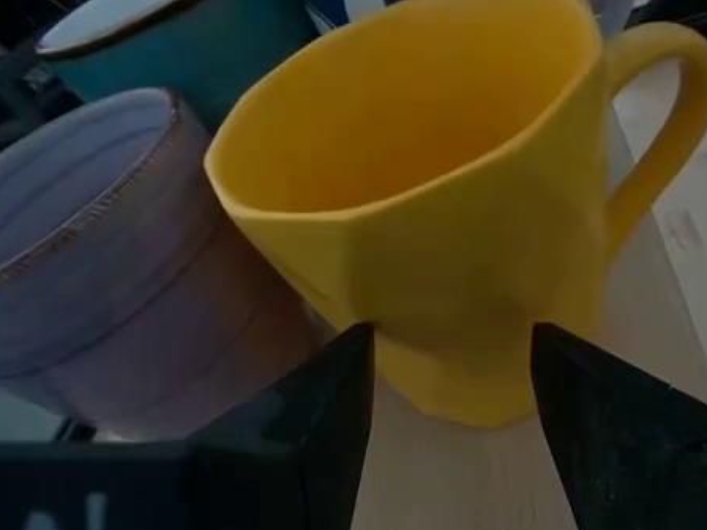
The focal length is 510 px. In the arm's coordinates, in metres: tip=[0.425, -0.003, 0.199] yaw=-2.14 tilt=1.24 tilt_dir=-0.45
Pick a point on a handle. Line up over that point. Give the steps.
Handle: pixel (652, 43)
Where the gripper would land: (462, 350)
Offset right in the picture ≈ 0.058 m
Offset up in the picture ≈ 0.050 m
Picture right, in the arm's axes = (cos(yaw), sin(yaw)) = (cos(-2.14), sin(-2.14)) = (-0.539, -0.842)
Picture up, in the arm's axes = (-sin(yaw), cos(yaw)) = (0.842, -0.539)
Move = offset right × picture right + offset up × picture up = 0.058 × (-0.539, -0.842) + 0.050 × (0.842, -0.539) = (0.011, -0.076) m
Target = tip + move = (0.425, -0.003) + (0.011, -0.076) = (0.436, -0.079) m
Length of the move = √(0.011² + (-0.076)²) = 0.077 m
Lined up already (within 0.02 m)? 0.077 ≥ 0.02, so no
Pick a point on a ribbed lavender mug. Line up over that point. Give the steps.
Ribbed lavender mug: pixel (98, 295)
Where the gripper would land: (462, 350)
Offset right in the picture ≈ -0.071 m
Offset up in the picture ≈ 0.007 m
Picture right, in the arm's axes = (cos(yaw), sin(yaw)) = (cos(-2.14), sin(-2.14)) = (-0.539, -0.842)
Picture up, in the arm's axes = (-sin(yaw), cos(yaw)) = (0.842, -0.539)
Move = offset right × picture right + offset up × picture up = -0.071 × (-0.539, -0.842) + 0.007 × (0.842, -0.539) = (0.044, 0.056) m
Target = tip + move = (0.425, -0.003) + (0.044, 0.056) = (0.469, 0.053) m
Length of the move = √(0.044² + 0.056²) = 0.071 m
Lined up already (within 0.02 m)? 0.071 ≥ 0.02, so no
